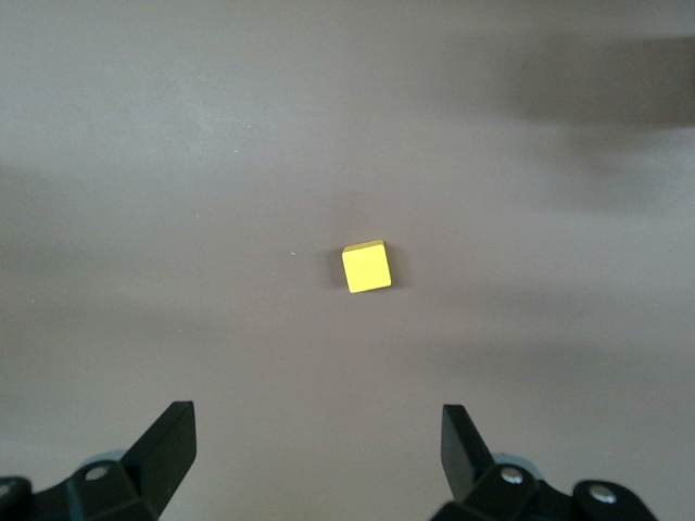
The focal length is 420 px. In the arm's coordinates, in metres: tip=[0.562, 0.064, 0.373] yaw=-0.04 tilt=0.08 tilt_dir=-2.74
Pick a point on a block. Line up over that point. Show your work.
Block: at (366, 269)
Where the gripper would land: (357, 272)
Gap right in the image ≈ 0.010 m
Gap up in the image ≈ 0.003 m
Image right, in the arm's axes = (cos(yaw), sin(yaw)) = (cos(-0.04), sin(-0.04)) = (0.999, -0.040)
Image up, in the arm's axes = (-sin(yaw), cos(yaw)) = (0.040, 0.999)
Move = gap right * image right + gap up * image up = 0.010 * (0.999, -0.040) + 0.003 * (0.040, 0.999) = (0.010, 0.003) m
Target = tip + move = (0.562, 0.064) + (0.010, 0.003) = (0.572, 0.067) m
Distance to move = sqrt(0.010^2 + 0.003^2) = 0.010 m
Lined up before the move (within 0.02 m)? 0.010 < 0.02, so yes
